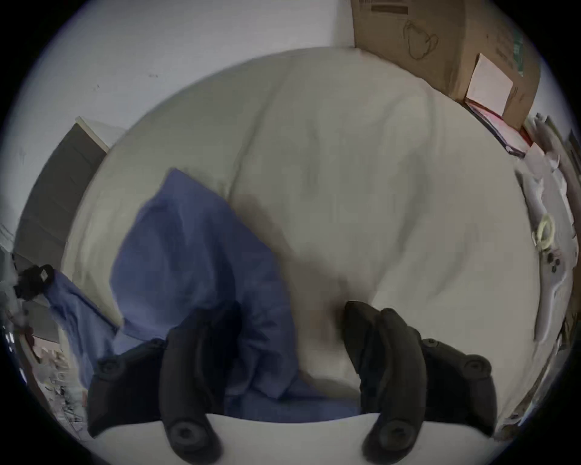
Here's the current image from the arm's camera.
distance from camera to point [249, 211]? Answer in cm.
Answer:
The camera is separated from point [249, 211] by 10.9 cm.
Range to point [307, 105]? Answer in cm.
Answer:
The camera sees point [307, 105] at a depth of 14.9 cm.
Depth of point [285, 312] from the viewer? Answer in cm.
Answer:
Point [285, 312] sits 8.4 cm from the camera.
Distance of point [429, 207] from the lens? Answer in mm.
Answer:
The camera is separated from point [429, 207] by 88 mm.
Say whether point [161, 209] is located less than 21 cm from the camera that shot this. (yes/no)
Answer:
Yes
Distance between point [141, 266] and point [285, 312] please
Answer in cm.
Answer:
The real-world distance between point [141, 266] and point [285, 312] is approximately 12.7 cm.
